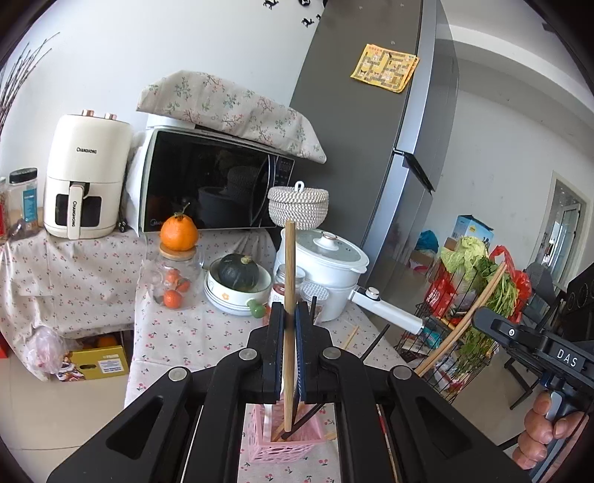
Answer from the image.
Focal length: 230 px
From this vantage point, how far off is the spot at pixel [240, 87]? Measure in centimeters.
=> About 45.5 centimeters from the camera.
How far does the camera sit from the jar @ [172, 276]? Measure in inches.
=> The depth is 17.3 inches.
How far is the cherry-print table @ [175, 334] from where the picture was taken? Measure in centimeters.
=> Looks like 39.1 centimeters.
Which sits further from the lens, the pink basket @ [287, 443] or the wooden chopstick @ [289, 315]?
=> My answer is the pink basket.
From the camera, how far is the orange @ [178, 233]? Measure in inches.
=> The orange @ [178, 233] sits about 16.4 inches away.
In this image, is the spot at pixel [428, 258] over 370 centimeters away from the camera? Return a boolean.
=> False
